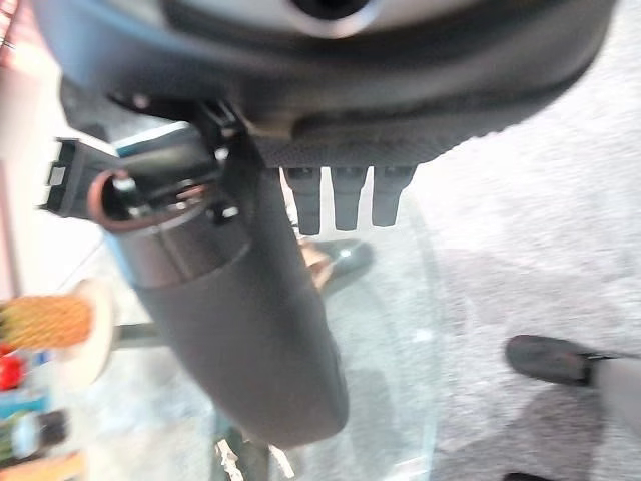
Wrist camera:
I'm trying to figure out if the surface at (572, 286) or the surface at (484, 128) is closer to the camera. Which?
The surface at (484, 128)
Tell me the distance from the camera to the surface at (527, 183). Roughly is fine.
54 cm
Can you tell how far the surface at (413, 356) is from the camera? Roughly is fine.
59 cm
